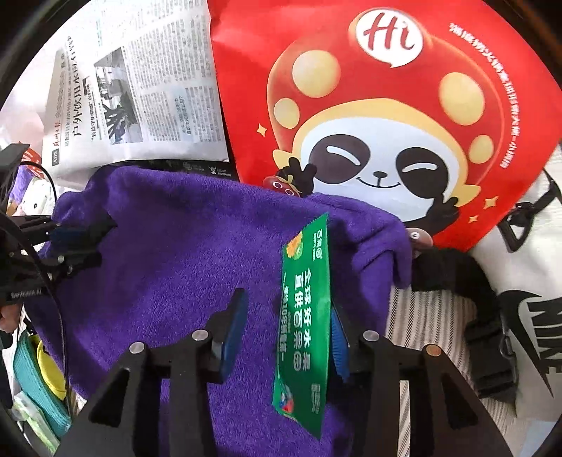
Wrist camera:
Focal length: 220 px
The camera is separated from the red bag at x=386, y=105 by 0.089 m.
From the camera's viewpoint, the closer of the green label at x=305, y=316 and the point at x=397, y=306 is the green label at x=305, y=316.
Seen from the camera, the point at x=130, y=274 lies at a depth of 0.155 m.
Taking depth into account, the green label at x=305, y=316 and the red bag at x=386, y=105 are 0.122 m apart.
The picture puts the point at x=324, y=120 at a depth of 0.110 m.
